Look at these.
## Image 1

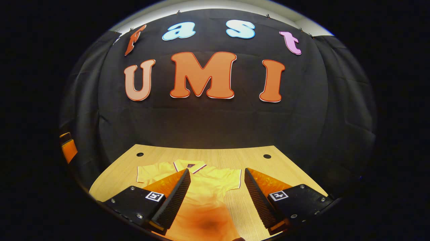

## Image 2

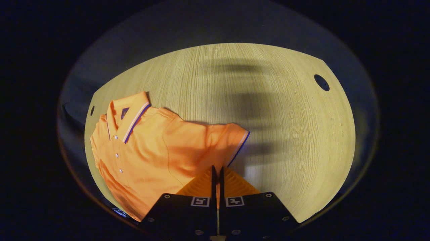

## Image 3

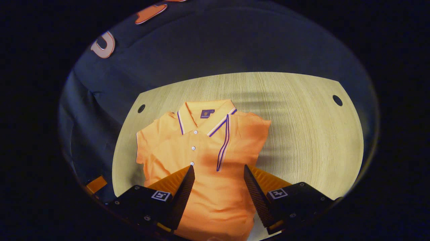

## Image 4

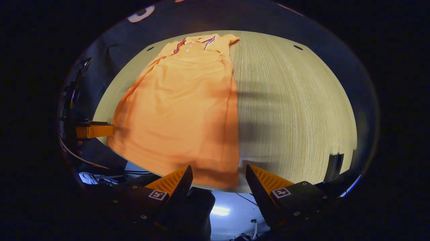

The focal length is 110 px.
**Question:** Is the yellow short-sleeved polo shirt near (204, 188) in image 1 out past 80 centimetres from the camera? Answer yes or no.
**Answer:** no

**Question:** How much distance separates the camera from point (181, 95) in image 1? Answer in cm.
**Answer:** 55.6 centimetres

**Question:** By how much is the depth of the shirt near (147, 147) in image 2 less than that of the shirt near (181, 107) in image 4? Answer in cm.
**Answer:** 3.7 centimetres

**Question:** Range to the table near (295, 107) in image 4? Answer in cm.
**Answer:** 16.8 centimetres

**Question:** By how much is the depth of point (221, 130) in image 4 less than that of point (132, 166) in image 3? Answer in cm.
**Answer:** 11.2 centimetres

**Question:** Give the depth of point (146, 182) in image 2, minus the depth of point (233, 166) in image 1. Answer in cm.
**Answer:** -37.8 centimetres

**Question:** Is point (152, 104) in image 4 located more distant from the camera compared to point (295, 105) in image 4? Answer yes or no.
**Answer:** yes

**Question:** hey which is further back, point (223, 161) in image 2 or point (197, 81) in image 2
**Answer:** point (197, 81) in image 2

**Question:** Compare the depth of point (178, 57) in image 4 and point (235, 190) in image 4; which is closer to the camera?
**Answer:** point (235, 190) in image 4

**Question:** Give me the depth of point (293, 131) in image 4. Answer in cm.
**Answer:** 15.3 centimetres

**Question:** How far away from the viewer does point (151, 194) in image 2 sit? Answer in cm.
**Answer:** 13.2 centimetres

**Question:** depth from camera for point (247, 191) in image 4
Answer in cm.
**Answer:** 13.4 centimetres

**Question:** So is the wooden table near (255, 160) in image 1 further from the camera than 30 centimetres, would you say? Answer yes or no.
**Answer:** yes

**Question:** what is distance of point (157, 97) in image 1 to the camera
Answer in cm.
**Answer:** 55.6 centimetres

